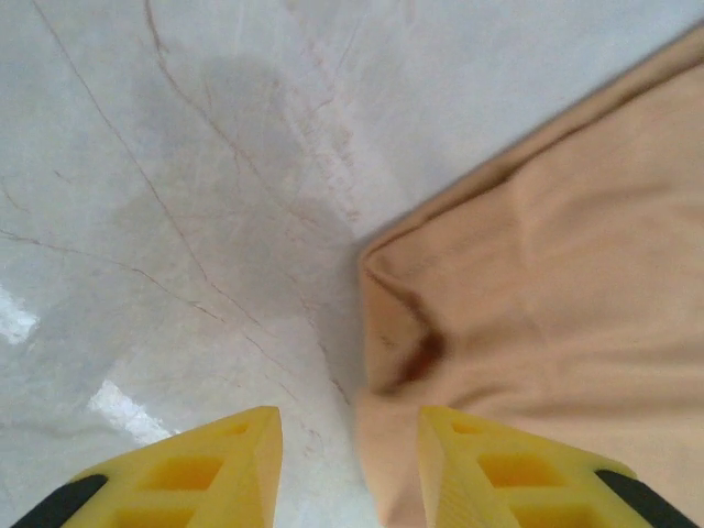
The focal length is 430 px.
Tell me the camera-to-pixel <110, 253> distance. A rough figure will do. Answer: 101 mm
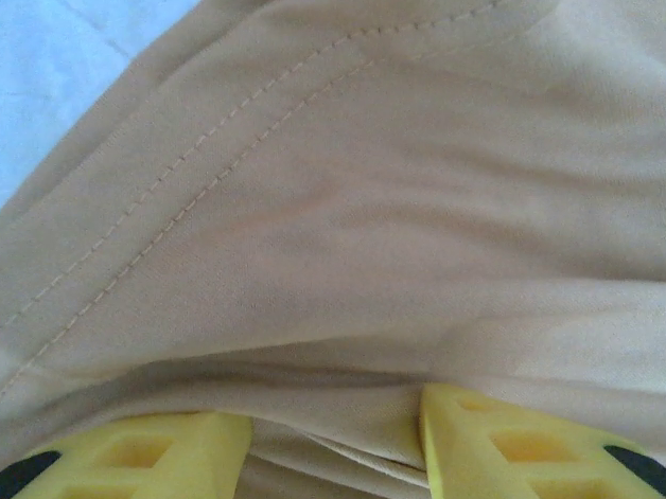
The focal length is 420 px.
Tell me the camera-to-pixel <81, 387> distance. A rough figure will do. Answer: 81 mm
